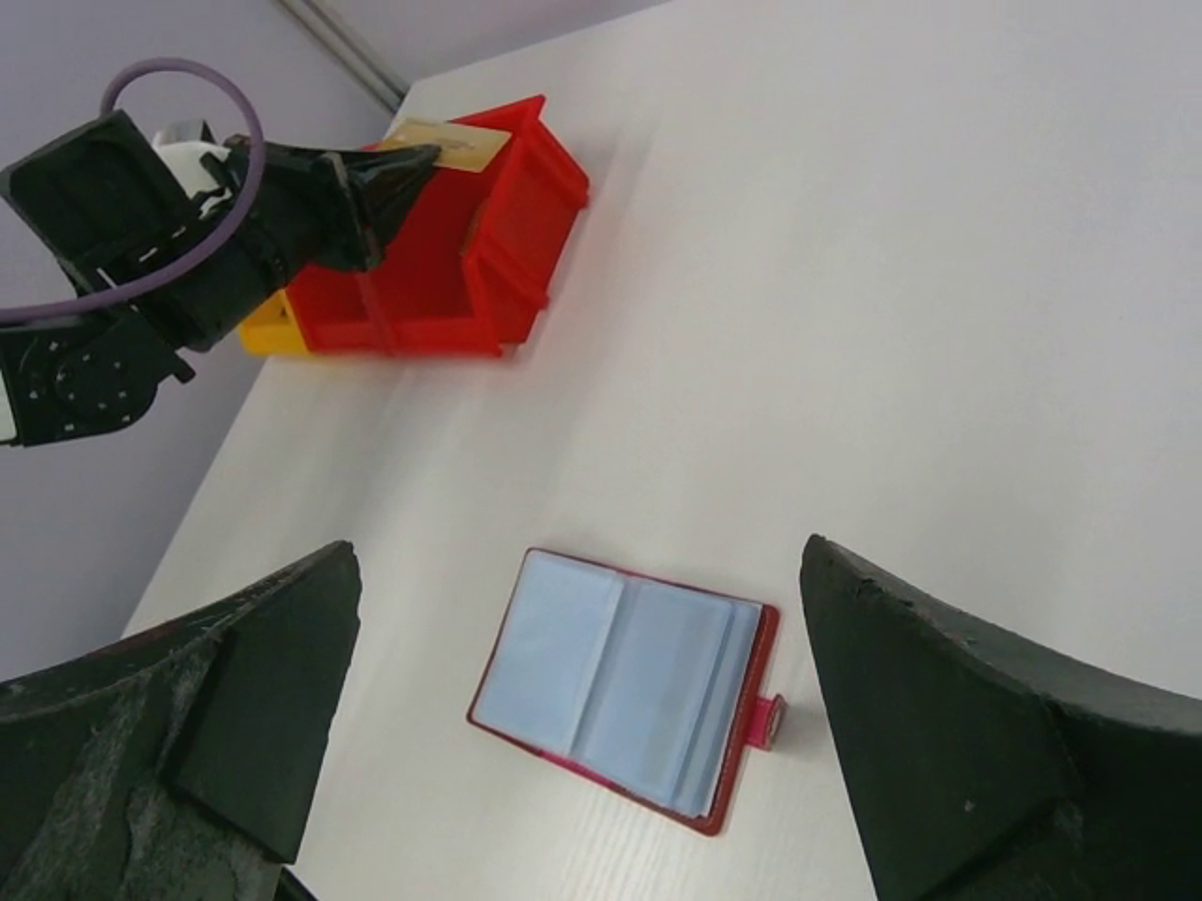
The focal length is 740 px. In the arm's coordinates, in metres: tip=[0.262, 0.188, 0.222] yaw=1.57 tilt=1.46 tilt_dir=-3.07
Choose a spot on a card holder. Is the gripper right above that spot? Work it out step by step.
Card holder: pixel (624, 676)
Where the gripper would land: (872, 739)
Offset right in the image ≈ -0.112 m
Offset up in the image ≈ 0.043 m
Image right, in the arm's axes = (cos(yaw), sin(yaw)) = (cos(1.57), sin(1.57)) = (0.001, 1.000)
Image up, in the arm's axes = (-sin(yaw), cos(yaw)) = (-1.000, 0.001)
Move = offset right * image right + offset up * image up = -0.112 * (0.001, 1.000) + 0.043 * (-1.000, 0.001) = (-0.043, -0.112) m
Goal = tip + move = (0.262, 0.188) + (-0.043, -0.112) = (0.219, 0.076) m
Distance to move = sqrt((-0.043)^2 + (-0.112)^2) = 0.120 m
Lined up (within 0.02 m)? 0.120 >= 0.02, so no
